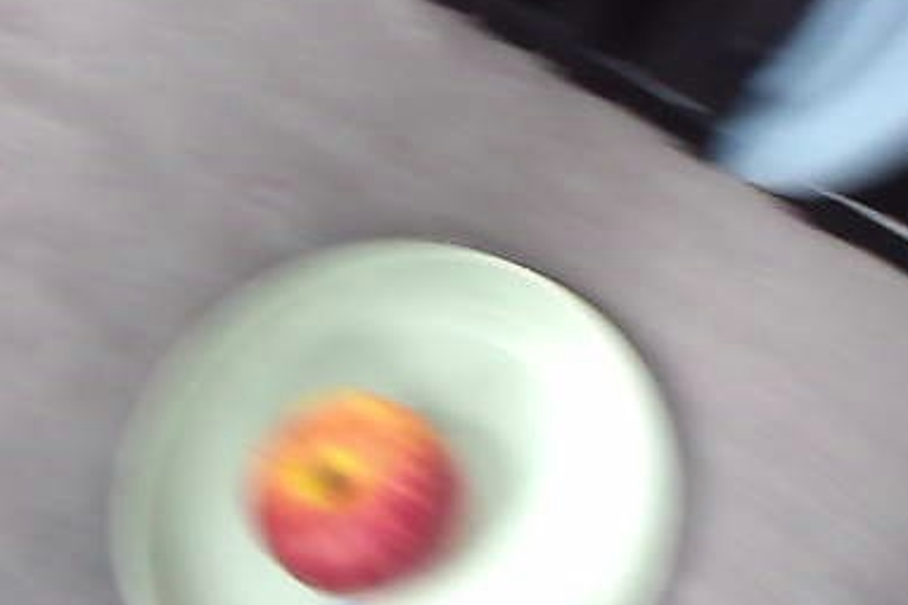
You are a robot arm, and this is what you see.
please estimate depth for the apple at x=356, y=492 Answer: 34.6 cm
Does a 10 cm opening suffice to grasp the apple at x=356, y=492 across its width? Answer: yes
